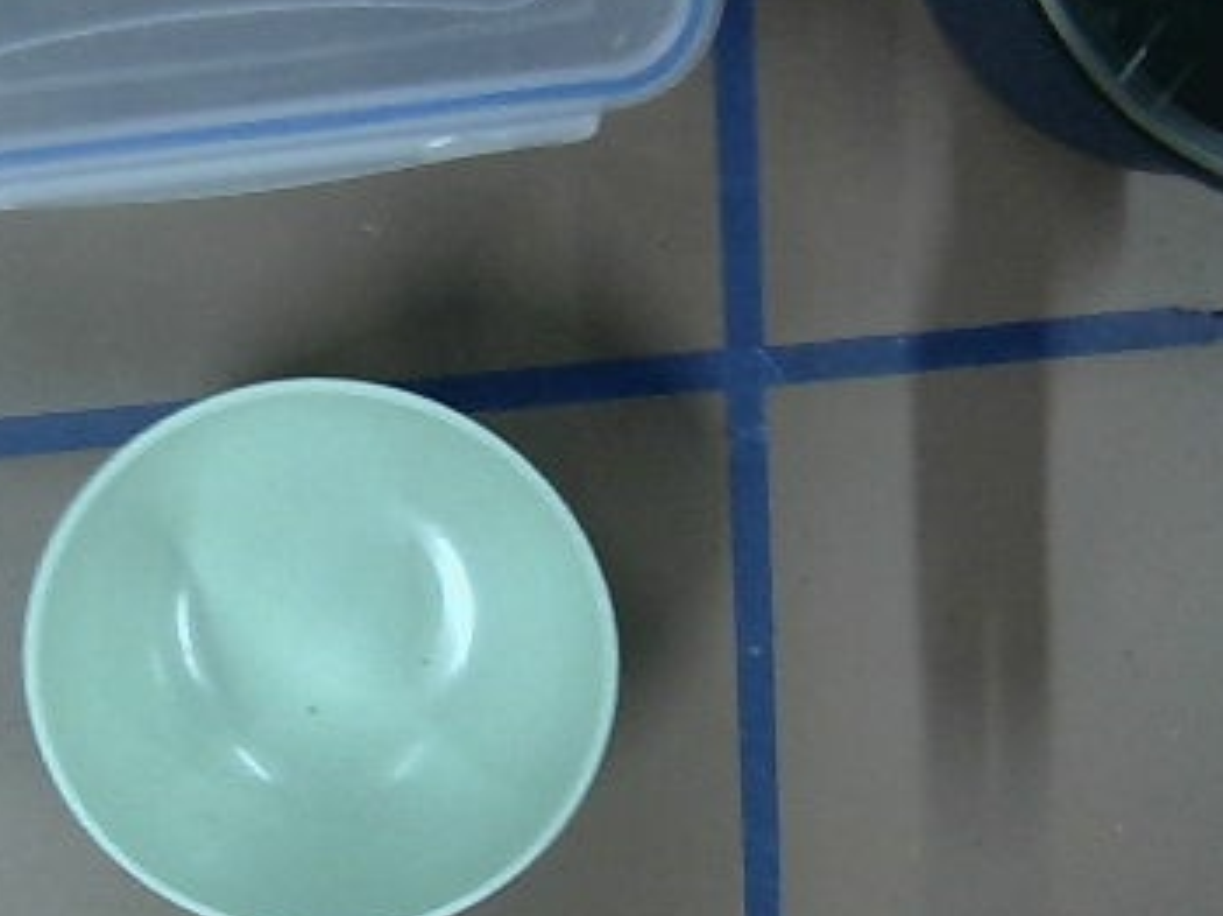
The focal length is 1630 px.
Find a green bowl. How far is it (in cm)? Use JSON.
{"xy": [326, 624], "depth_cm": 41.8}
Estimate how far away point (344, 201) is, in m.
0.394
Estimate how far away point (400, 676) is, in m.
0.420
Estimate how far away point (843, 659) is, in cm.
42.4
